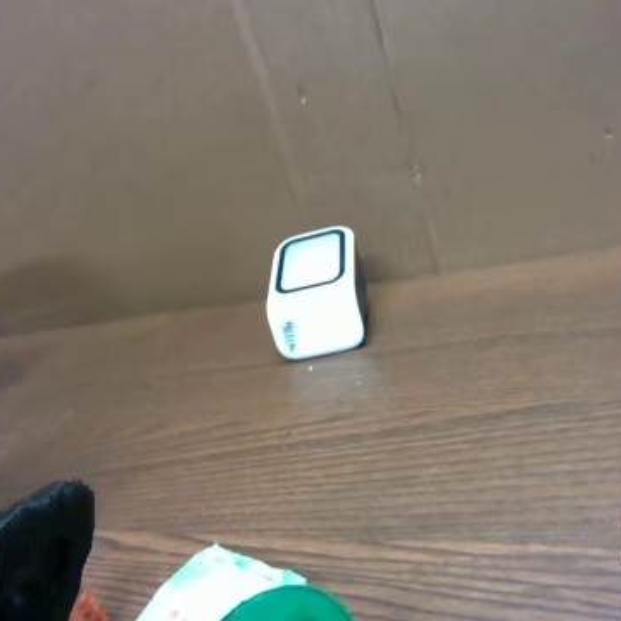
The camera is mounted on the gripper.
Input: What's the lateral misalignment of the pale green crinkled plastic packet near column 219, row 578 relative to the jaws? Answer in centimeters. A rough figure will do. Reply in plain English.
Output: The left/right gap between the gripper fingers and the pale green crinkled plastic packet near column 219, row 578 measures 8 cm to the left.
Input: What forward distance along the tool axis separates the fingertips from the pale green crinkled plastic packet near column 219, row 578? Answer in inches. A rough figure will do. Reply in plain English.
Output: Along the tool axis, the pale green crinkled plastic packet near column 219, row 578 sits beyond the tool tip by 5 in.
